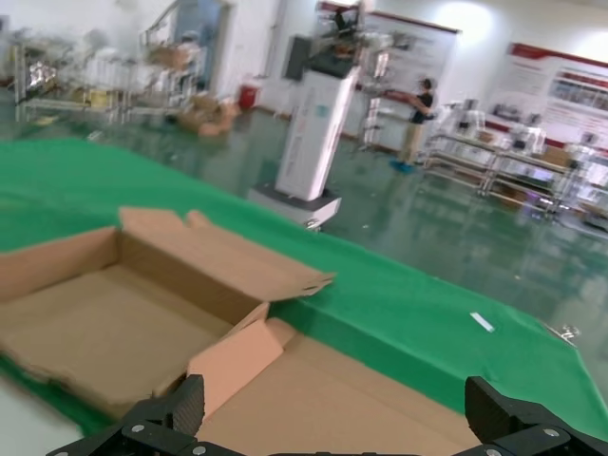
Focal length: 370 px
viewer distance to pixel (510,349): 57 centimetres
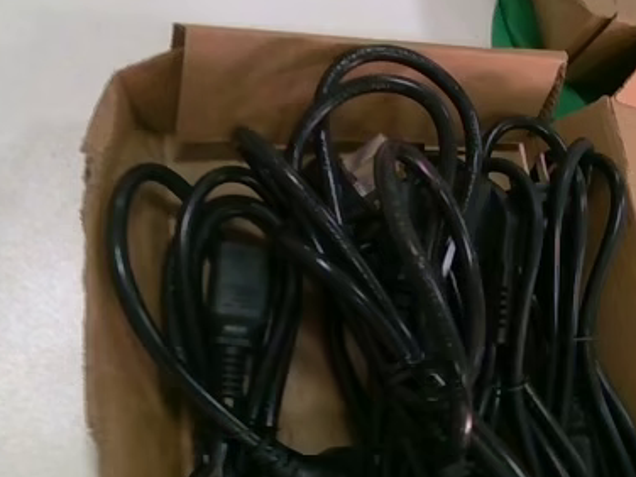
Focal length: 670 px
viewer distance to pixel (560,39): 33 centimetres
